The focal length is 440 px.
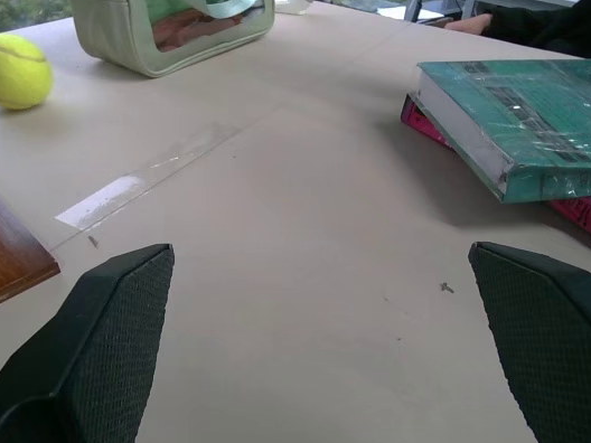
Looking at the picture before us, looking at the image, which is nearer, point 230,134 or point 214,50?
point 230,134

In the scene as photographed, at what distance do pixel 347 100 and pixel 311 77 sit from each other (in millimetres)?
65

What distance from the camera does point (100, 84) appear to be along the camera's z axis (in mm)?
421

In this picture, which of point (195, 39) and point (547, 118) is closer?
point (547, 118)

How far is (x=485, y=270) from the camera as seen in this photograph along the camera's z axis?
0.10 m

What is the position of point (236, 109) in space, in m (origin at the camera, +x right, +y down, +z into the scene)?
(-0.052, -0.099, 0.386)

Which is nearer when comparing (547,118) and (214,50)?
(547,118)

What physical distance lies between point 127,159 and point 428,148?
22.7 cm

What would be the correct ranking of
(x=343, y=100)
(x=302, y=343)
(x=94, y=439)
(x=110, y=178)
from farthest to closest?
(x=343, y=100) → (x=110, y=178) → (x=302, y=343) → (x=94, y=439)

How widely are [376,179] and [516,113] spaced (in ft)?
0.34

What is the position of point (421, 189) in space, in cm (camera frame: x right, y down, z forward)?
(8.4, -2.1, 30.0)

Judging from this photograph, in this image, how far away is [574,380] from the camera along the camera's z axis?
2.71 inches

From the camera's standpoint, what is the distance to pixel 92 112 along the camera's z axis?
14.67 inches

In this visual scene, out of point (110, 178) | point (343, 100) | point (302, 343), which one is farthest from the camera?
point (343, 100)

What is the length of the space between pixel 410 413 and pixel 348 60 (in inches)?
16.77

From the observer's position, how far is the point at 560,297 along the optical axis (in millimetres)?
73

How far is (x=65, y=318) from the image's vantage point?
0.214 ft

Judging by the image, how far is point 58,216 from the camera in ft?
0.85

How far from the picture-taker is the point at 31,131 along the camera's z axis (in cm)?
34.2

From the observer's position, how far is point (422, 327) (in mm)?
202

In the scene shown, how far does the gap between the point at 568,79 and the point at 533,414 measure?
36.0 centimetres

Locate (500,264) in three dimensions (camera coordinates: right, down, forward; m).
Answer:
(0.043, 0.009, 0.092)

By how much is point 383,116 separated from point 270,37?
248 millimetres
